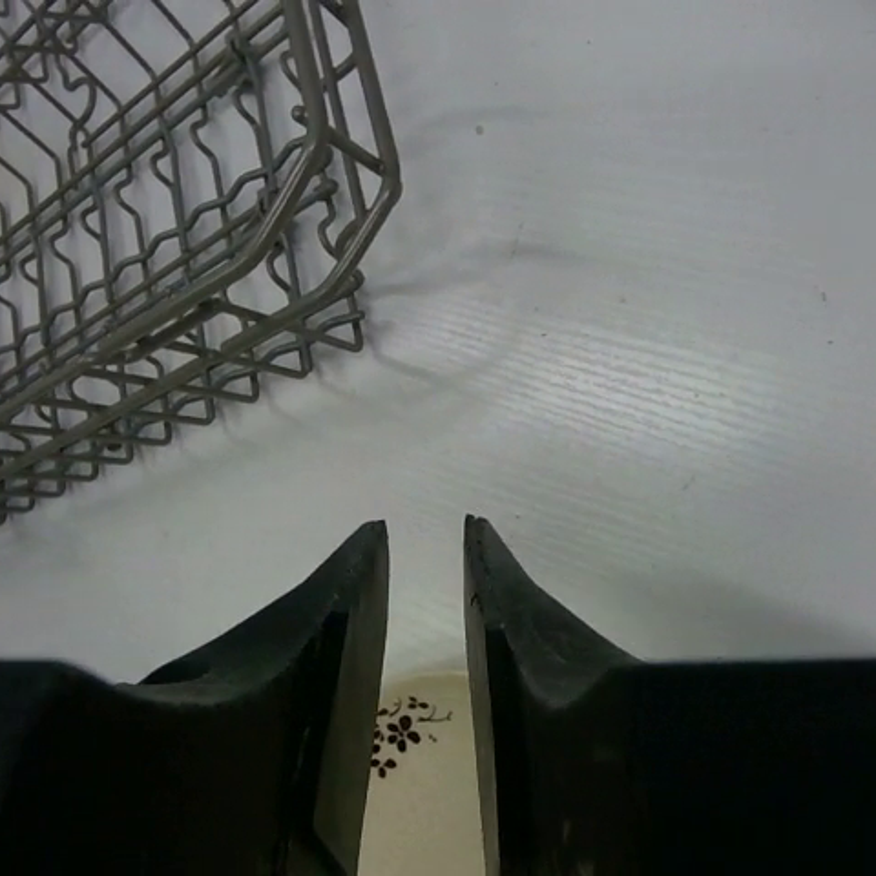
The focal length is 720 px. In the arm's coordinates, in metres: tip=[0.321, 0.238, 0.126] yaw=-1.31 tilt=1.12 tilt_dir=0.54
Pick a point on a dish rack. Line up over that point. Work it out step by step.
Dish rack: at (188, 187)
Spot straight below the gripper: (590, 546)
Error right in the picture ≈ -0.186 m
Error up in the picture ≈ 0.175 m
Picture right, in the arm's axes = (cos(yaw), sin(yaw)) = (cos(-1.31), sin(-1.31)) = (0.258, -0.966)
Picture up, in the arm's axes = (-sin(yaw), cos(yaw)) = (0.966, 0.258)
Move = error right × picture right + error up × picture up = -0.186 × (0.258, -0.966) + 0.175 × (0.966, 0.258) = (0.121, 0.225) m
Goal = tip + move = (0.321, 0.238) + (0.121, 0.225) = (0.442, 0.463) m
Distance to move = √(0.121² + 0.225²) = 0.255 m
Lined up before moving (within 0.02 m)? 0.255 ≥ 0.02, so no
